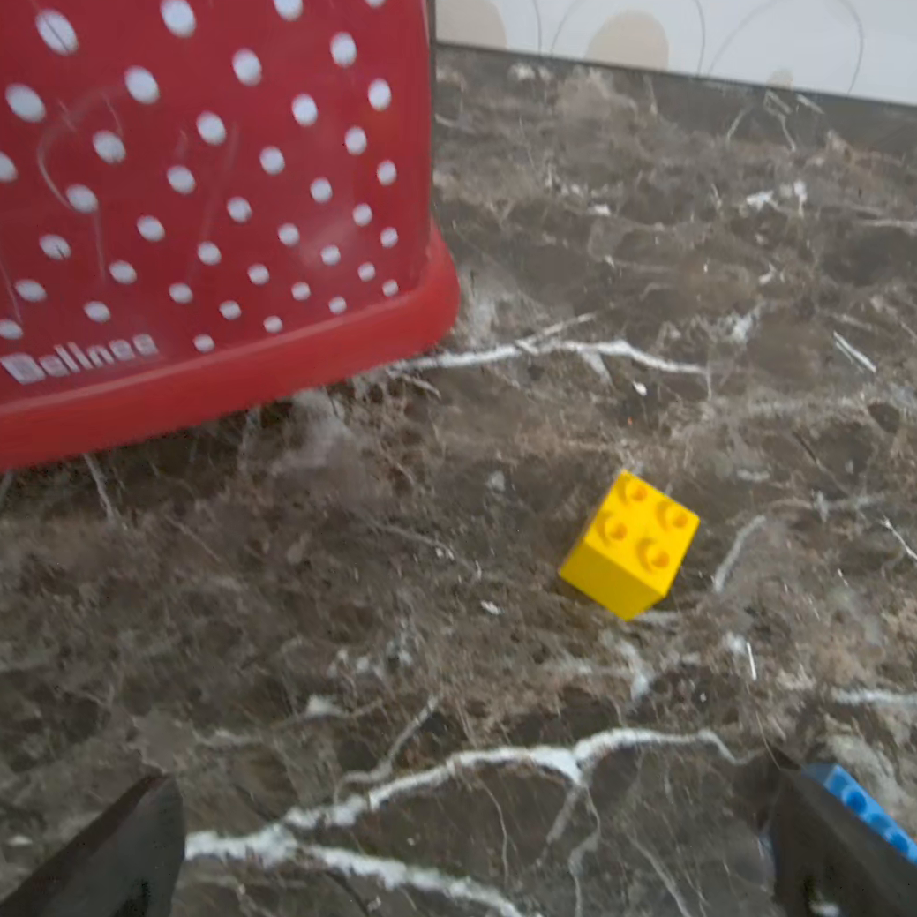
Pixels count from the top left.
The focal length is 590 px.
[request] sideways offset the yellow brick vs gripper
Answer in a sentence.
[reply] The side offset from the fingertips to the yellow brick works out to 5.2 cm to the right.
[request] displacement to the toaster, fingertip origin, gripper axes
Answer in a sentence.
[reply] The three-part move needed to put the fingertips on the toaster is 11.1 cm to the left, 7.5 cm up and 9.6 cm forward.
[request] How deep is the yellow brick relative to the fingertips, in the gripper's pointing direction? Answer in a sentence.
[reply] Depth-wise, along the approach, the yellow brick lies in front of the fingers by 10.6 cm.
